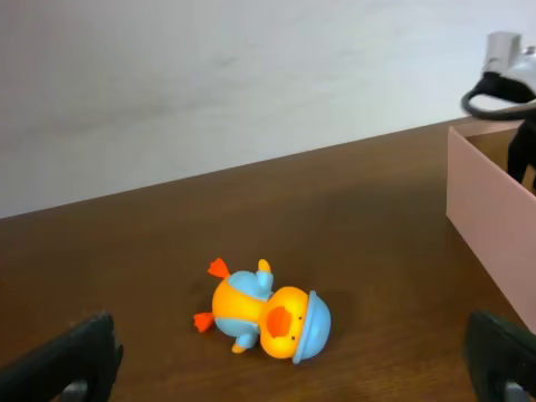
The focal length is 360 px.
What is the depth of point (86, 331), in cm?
8.2
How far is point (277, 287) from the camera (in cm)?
35.2
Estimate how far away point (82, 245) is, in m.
0.499
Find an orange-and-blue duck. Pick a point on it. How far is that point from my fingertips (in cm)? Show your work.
Where the fingertips would meet: pixel (292, 330), depth ≈ 9.5 cm
Orange-and-blue duck: pixel (283, 317), depth ≈ 26.9 cm
Forward = object depth − fingertip depth = 26.9 − 9.5 = 17.4 cm
Right of the fingertips ≈ -0.8 cm
Down from the fingertips ≈ 5.2 cm
Distance = √(forward² + right² + down²) = √(17.4² + (-0.8)² + 5.2²) = 18.2 cm
